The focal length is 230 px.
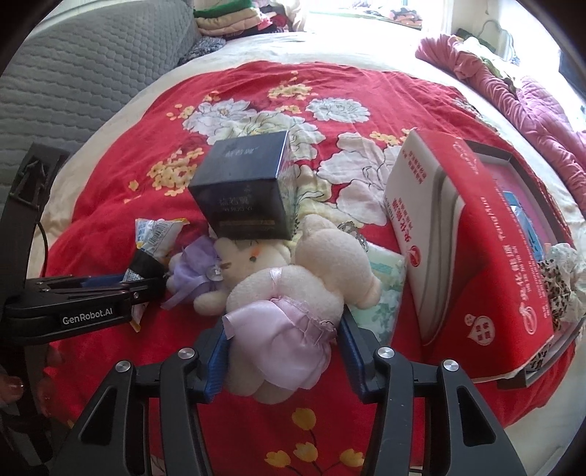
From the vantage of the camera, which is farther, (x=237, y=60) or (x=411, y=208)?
(x=237, y=60)

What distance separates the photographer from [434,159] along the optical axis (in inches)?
4.75

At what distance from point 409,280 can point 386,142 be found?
0.198m

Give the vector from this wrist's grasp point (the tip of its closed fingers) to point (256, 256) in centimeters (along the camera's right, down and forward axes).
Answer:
(-2.4, -3.3, 3.4)

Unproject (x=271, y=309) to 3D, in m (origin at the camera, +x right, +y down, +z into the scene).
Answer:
(-0.007, 0.025, 0.092)

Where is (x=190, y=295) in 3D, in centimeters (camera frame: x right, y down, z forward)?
(-7.3, 3.3, 15.6)

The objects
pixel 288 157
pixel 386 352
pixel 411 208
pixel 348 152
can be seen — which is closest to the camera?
pixel 386 352

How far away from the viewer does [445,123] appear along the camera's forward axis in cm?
29.7

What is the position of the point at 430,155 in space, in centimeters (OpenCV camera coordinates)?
(9.8, -6.6, 12.4)

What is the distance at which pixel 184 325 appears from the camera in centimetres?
15.9

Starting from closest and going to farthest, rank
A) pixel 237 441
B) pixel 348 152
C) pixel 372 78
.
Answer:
pixel 237 441 → pixel 348 152 → pixel 372 78

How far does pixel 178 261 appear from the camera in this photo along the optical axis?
0.531 ft

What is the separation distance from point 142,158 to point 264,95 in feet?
0.838

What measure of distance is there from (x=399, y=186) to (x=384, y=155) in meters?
0.099

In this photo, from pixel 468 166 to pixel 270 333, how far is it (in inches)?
6.65

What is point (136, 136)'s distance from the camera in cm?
32.3

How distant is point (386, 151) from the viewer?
244 mm

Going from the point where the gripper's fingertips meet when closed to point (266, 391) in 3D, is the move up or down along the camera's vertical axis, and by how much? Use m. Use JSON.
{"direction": "down", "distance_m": 0.034}

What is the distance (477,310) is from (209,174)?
0.206 meters

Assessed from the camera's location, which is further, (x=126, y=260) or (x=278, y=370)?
(x=126, y=260)

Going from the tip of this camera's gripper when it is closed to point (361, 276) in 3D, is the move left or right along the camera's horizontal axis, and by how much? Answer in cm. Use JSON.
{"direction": "right", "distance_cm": 3.6}

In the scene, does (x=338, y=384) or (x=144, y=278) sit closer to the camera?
(x=338, y=384)

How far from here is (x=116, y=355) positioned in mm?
139

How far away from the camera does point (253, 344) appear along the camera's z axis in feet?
0.281

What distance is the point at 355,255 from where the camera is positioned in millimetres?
112

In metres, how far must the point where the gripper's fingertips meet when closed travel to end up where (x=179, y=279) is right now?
0.089

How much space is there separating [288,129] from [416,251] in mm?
242
